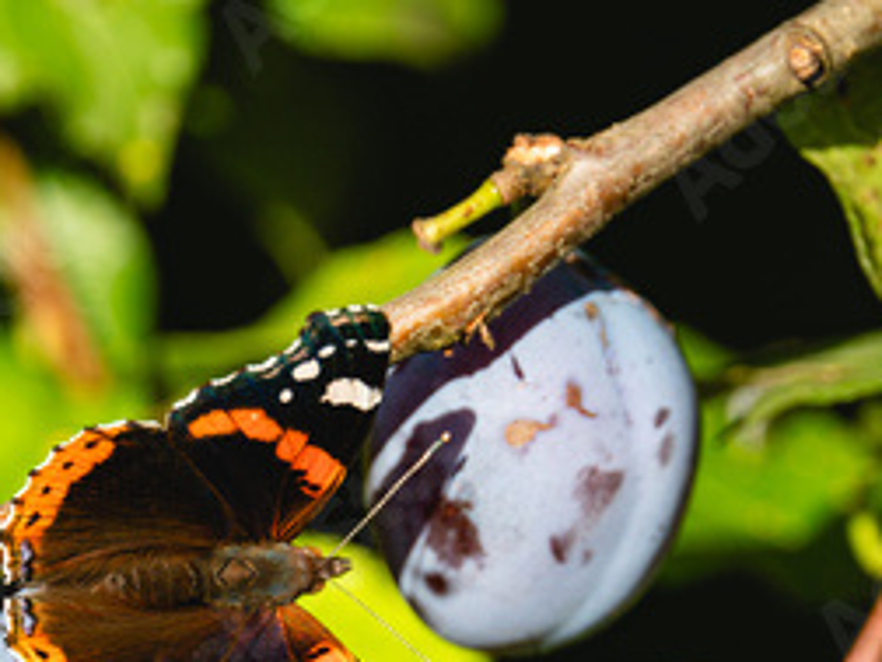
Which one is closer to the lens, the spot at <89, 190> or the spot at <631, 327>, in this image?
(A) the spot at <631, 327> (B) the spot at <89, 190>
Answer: (A)
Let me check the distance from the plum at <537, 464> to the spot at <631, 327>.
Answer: 0.7 inches
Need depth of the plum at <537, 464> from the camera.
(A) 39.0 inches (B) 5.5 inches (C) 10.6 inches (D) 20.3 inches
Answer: (C)
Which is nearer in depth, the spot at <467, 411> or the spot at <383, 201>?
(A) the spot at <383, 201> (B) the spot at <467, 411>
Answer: (B)
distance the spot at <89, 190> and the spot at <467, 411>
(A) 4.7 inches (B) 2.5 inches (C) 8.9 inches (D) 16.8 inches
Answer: (A)
